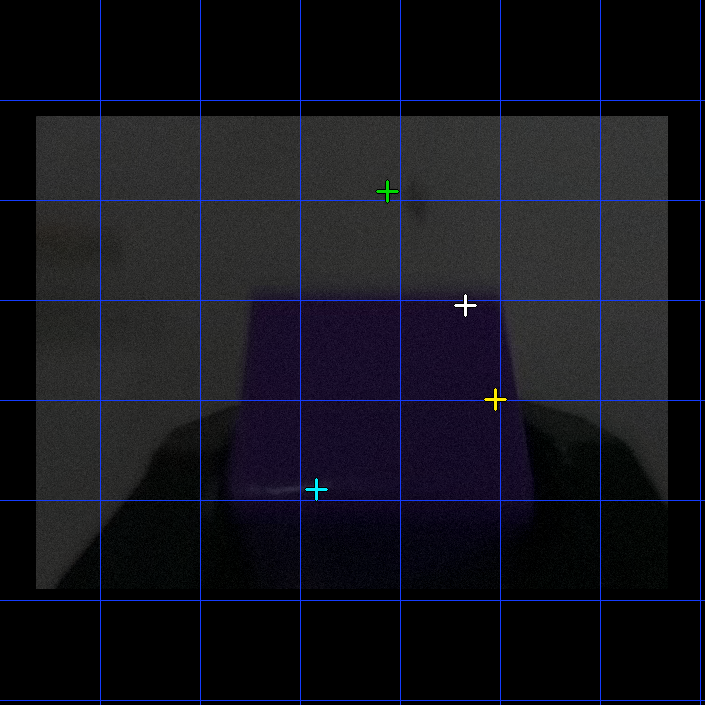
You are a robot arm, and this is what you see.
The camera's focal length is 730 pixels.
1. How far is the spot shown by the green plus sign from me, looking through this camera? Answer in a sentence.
From the viewpoint of this photo, the spot shown by the green plus sign is 13.1 cm away.
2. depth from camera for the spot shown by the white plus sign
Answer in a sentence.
From where the picture was taken, the spot shown by the white plus sign is about 8.4 cm away.
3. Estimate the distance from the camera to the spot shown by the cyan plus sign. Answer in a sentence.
Measured from the camera, the spot shown by the cyan plus sign is 7.2 cm away.
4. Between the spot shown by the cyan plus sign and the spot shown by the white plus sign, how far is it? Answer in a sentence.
The vector from the spot shown by the white plus sign to the spot shown by the cyan plus sign has a length of 2.8 cm.
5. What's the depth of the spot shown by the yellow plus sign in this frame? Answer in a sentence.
The distance between the lens and the spot shown by the yellow plus sign is 7.7 cm.
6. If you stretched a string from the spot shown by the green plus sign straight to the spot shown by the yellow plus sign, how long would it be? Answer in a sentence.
In the real scene, the spot shown by the green plus sign and the spot shown by the yellow plus sign are separated by 6.4 cm, point to point.
